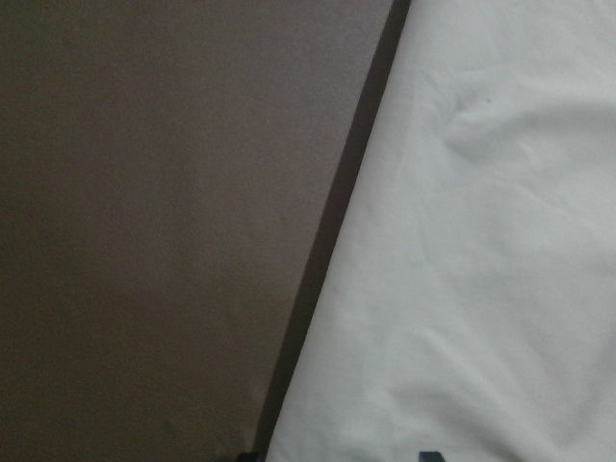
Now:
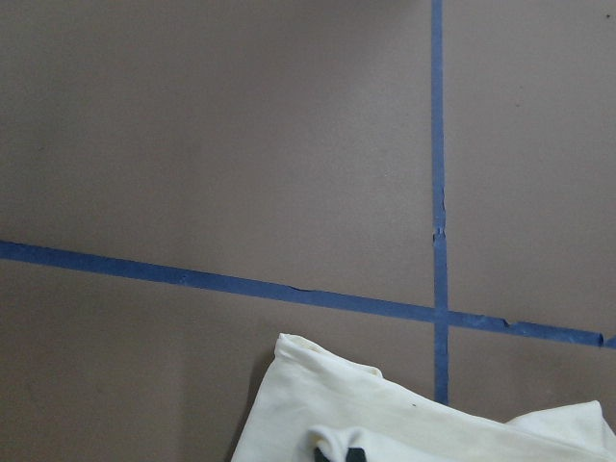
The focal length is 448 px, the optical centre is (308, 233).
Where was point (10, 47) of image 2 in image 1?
out of view
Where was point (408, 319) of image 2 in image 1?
out of view
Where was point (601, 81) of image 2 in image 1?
out of view
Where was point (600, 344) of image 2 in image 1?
out of view
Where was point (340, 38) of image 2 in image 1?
out of view
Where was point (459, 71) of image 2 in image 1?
out of view
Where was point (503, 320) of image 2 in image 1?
out of view
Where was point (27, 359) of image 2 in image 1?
out of view
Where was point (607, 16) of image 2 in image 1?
out of view
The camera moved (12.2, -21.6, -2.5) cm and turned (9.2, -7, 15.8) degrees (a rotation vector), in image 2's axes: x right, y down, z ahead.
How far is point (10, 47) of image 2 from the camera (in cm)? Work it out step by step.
Match in image 1: out of view, so can't triangulate
Estimated depth ≈ 28.5 cm
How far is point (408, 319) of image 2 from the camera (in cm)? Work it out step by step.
Match in image 1: out of view, so can't triangulate
Estimated depth ≈ 28.6 cm
